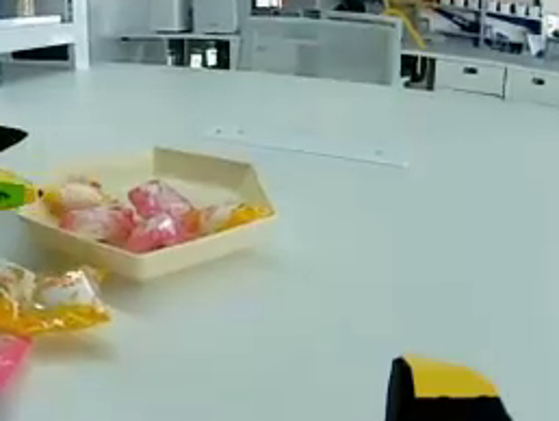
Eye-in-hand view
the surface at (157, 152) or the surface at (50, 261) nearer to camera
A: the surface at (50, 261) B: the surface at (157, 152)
A
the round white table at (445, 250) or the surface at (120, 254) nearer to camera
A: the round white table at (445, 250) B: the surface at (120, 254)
B
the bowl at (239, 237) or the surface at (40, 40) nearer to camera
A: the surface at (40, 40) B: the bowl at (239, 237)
B
